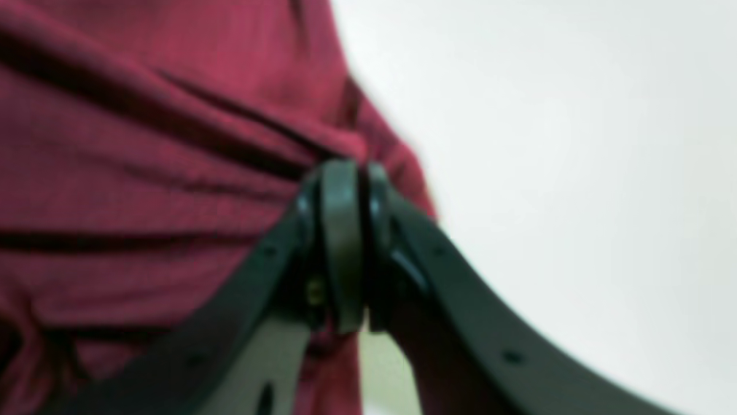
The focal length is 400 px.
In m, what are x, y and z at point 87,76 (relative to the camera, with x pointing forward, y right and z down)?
(0.150, -0.107, -0.050)

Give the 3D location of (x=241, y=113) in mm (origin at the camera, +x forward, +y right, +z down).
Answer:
(153, -49, -36)

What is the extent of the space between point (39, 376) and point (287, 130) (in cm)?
12.5

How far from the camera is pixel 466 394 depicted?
0.061 metres

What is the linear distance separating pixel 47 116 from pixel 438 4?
0.164 meters

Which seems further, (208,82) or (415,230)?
(208,82)

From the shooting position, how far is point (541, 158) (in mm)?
165

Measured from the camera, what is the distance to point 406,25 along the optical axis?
0.570 feet

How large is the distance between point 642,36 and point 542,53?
1.76 inches

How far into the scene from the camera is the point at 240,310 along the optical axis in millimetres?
65

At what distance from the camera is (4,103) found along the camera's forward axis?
15.0 centimetres

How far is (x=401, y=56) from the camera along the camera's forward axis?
0.562ft

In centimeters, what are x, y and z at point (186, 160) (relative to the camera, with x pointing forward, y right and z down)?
(15.1, -6.9, -1.8)

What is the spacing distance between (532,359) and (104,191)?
6.18 inches

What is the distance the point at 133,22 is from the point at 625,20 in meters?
0.205

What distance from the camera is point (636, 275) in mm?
158

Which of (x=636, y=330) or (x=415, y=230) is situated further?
(x=636, y=330)

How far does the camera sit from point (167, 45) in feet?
0.519

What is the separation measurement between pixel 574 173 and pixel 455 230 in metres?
0.054

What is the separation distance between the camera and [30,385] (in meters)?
0.135

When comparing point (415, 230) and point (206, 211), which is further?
point (206, 211)
